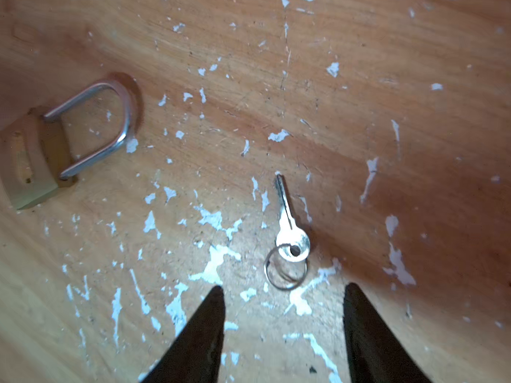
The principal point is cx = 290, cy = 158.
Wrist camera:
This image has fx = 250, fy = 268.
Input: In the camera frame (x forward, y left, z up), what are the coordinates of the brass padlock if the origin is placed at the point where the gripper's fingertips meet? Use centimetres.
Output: (7.2, 16.6, 4.3)
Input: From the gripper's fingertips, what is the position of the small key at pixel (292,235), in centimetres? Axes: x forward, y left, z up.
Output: (4.1, -0.5, 0.9)
